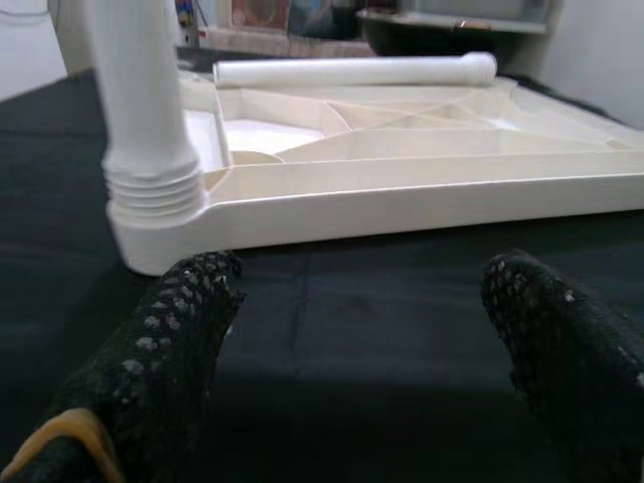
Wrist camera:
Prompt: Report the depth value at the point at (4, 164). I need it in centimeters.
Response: 34 cm.

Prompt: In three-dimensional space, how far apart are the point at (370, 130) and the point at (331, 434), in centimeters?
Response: 28 cm.

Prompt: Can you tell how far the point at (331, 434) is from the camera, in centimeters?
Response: 18 cm.

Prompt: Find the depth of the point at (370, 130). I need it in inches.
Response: 15 in.

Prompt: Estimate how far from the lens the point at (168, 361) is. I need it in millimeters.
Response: 63 mm.

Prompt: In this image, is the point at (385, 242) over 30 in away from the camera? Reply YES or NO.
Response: NO.

